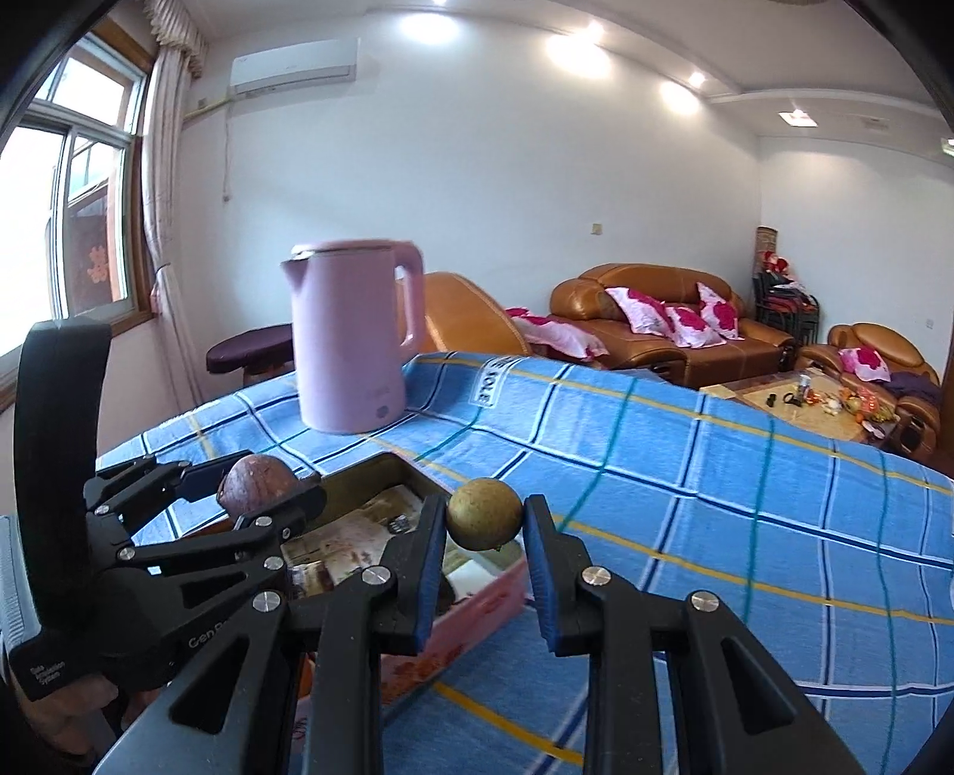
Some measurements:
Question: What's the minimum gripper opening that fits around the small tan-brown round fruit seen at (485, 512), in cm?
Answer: 2.3

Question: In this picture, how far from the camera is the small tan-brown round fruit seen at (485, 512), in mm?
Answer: 108

